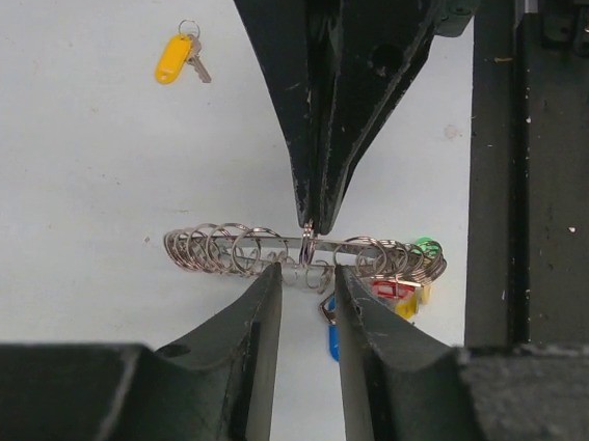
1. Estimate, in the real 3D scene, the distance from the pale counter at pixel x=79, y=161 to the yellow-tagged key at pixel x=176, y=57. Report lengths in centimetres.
12.4
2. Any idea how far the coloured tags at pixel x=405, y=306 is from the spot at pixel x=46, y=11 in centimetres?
43.2
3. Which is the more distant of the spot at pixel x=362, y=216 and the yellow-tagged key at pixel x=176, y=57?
yellow-tagged key at pixel x=176, y=57
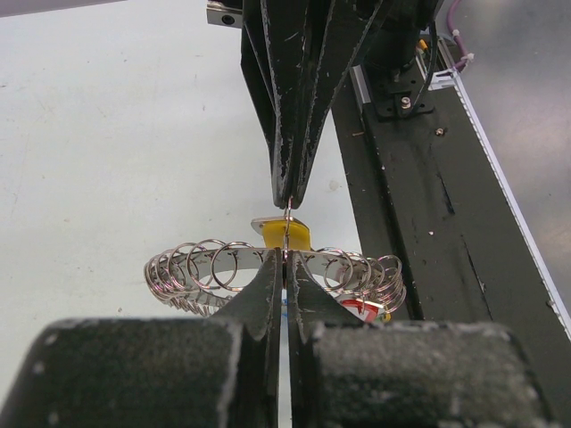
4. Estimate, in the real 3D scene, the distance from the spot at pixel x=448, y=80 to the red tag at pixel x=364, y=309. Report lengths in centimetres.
35.6
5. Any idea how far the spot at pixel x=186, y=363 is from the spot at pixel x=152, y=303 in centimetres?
34.9
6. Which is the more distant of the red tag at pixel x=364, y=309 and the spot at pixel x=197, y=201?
spot at pixel x=197, y=201
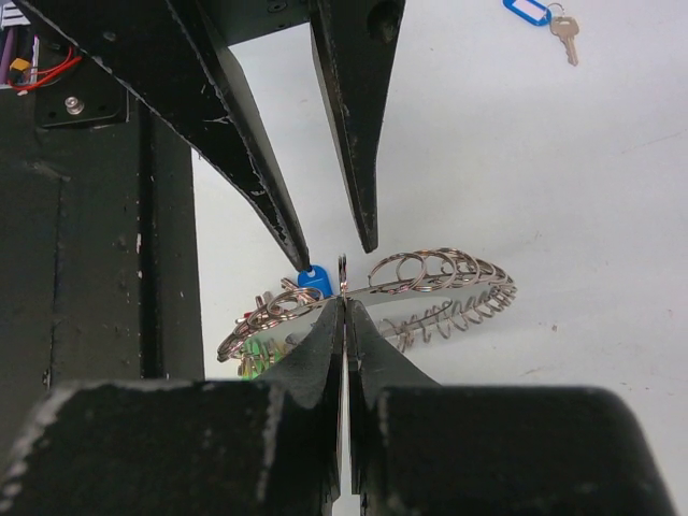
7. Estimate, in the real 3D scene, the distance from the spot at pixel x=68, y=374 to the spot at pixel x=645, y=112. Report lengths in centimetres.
49.0
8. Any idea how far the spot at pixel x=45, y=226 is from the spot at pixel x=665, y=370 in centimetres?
45.8
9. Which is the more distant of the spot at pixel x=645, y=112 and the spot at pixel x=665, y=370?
spot at pixel x=645, y=112
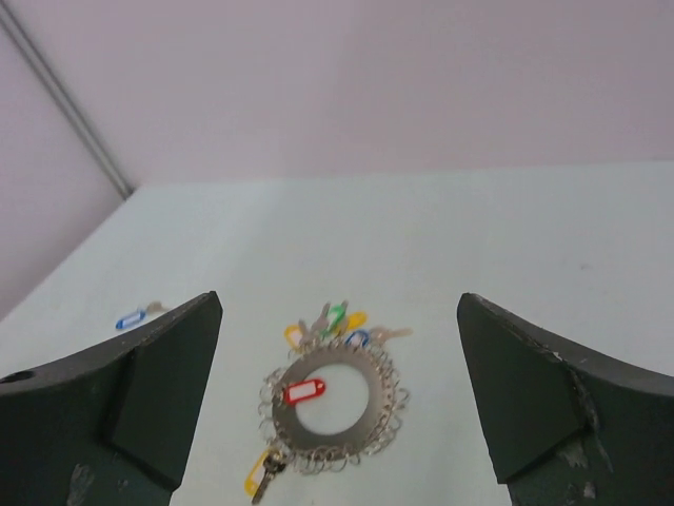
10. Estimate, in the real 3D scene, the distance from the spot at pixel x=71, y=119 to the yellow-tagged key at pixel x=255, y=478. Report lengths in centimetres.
85.7
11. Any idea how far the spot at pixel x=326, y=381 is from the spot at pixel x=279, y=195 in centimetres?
42.7
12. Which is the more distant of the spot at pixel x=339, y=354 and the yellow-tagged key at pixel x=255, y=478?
spot at pixel x=339, y=354
